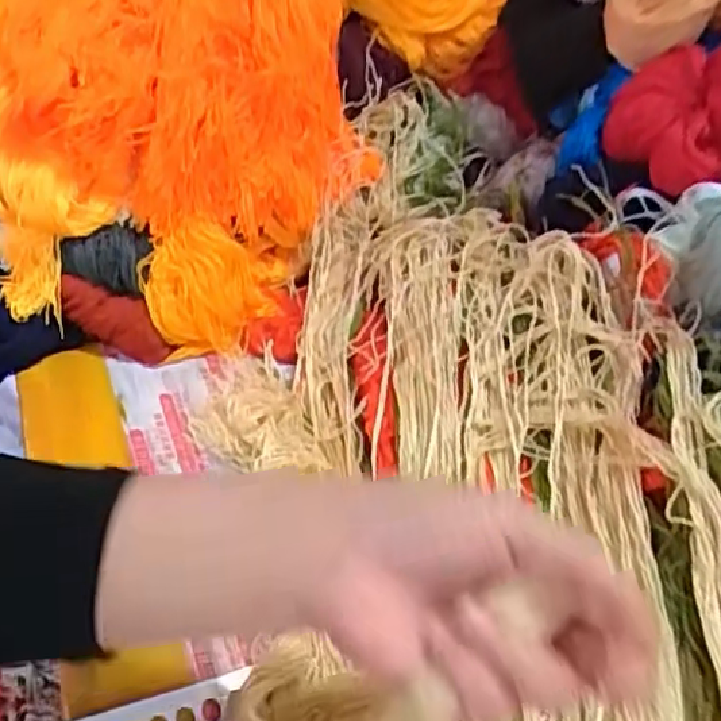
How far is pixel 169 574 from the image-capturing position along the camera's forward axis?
0.980 feet

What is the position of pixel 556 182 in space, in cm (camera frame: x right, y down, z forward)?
(12.8, -11.7, 57.4)

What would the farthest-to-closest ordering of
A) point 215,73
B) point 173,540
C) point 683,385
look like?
point 215,73
point 683,385
point 173,540

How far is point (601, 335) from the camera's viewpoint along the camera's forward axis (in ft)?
1.64

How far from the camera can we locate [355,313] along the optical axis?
1.939 feet

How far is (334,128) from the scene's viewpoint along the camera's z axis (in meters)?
0.64

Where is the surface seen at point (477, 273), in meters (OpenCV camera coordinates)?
(0.075, -0.057, 0.560)

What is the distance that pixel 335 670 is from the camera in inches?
16.04

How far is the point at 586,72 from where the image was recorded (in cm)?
66.2

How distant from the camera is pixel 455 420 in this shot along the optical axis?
1.611 ft

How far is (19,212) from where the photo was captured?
1.856 feet

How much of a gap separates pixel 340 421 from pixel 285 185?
0.19 meters

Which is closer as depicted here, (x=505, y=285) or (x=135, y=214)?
(x=505, y=285)

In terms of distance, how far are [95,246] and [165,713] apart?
32.9 cm

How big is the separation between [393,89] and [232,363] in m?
0.27

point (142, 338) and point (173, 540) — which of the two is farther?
point (142, 338)

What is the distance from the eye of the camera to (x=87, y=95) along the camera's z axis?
533 millimetres

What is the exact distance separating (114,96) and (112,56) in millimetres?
39

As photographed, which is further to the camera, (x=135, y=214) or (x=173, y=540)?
(x=135, y=214)

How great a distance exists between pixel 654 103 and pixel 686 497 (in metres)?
0.25

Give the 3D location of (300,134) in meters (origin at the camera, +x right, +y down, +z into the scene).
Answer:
(-0.046, -0.167, 0.615)

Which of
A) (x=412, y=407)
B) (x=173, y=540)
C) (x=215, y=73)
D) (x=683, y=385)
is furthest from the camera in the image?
(x=215, y=73)

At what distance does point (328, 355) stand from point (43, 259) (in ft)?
0.71
